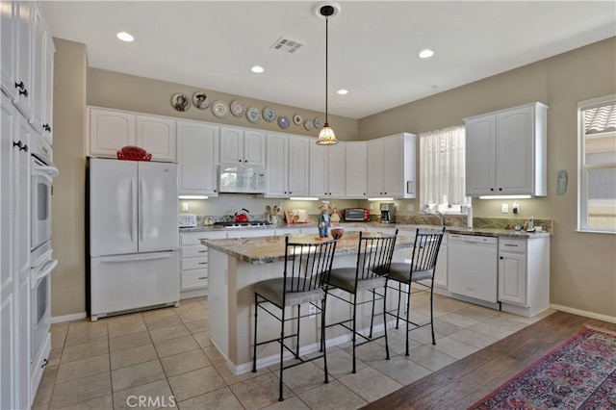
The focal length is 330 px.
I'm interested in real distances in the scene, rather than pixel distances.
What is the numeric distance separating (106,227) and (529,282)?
476cm

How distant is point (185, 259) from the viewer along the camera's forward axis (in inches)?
170

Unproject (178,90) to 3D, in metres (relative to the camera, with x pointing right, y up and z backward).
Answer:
(-1.93, 1.70, -4.87)

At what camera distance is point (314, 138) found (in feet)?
19.3

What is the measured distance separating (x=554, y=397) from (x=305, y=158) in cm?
450

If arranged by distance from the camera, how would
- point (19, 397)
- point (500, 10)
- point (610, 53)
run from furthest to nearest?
point (610, 53)
point (500, 10)
point (19, 397)

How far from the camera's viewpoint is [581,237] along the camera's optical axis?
12.1 feet

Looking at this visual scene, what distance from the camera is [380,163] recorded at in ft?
19.4

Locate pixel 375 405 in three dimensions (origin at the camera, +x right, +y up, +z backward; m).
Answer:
(0.43, -1.28, -2.08)

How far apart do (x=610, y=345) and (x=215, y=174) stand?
4817 mm

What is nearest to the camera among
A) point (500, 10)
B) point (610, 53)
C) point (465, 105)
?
point (500, 10)

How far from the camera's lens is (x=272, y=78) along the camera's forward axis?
15.1ft

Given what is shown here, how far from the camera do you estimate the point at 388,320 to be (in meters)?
3.38

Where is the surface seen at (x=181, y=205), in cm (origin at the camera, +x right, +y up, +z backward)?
(-189, -1, -486)

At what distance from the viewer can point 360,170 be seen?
6.20m

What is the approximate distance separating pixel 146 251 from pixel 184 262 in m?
0.58

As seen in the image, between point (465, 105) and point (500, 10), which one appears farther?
point (465, 105)

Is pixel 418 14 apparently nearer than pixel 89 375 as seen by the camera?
No

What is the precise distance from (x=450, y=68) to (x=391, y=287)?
298 cm

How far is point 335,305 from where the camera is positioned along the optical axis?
9.70 feet

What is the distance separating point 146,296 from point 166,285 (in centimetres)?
25

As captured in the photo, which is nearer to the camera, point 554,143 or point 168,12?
point 168,12

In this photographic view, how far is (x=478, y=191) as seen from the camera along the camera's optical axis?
4.39m
